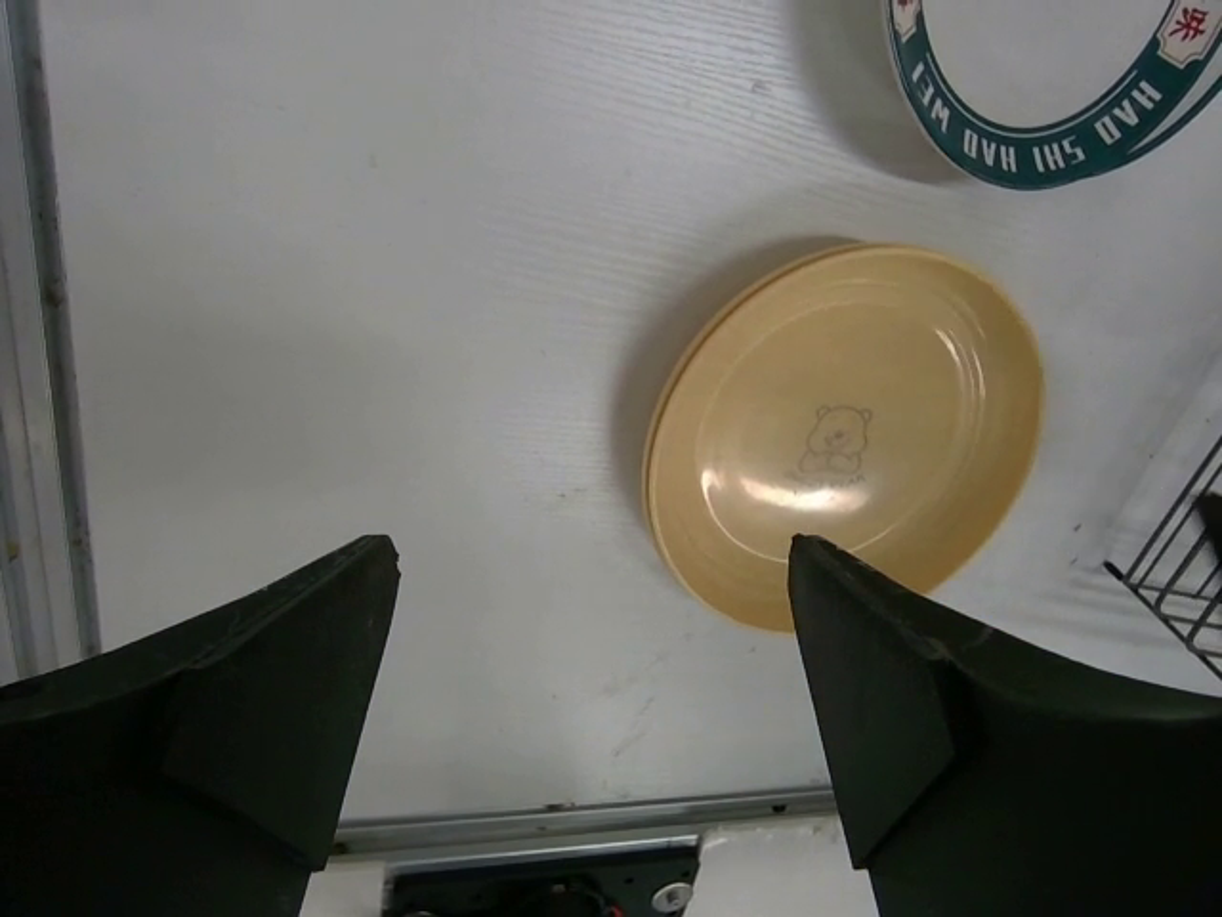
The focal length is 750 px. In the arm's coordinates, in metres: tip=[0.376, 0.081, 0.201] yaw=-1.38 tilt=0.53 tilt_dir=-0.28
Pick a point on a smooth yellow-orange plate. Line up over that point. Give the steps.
Smooth yellow-orange plate: pixel (854, 405)
Going straight down, the gripper lands at: (490, 334)
Error right in the image ≈ 0.175 m
Error up in the image ≈ -0.048 m
Image right, in the arm's axes = (cos(yaw), sin(yaw)) = (cos(-1.38), sin(-1.38)) = (0.190, -0.982)
Image up, in the arm's axes = (-sin(yaw), cos(yaw)) = (0.982, 0.190)
Move = error right × image right + error up × image up = 0.175 × (0.190, -0.982) + (-0.048) × (0.982, 0.190) = (-0.014, -0.181) m
New position = tip + move = (0.376, 0.081) + (-0.014, -0.181) = (0.362, -0.100) m
Distance to move = √((-0.014)² + (-0.181)²) = 0.182 m
Lined up before the move (within 0.02 m)? 0.182 ≥ 0.02, so no
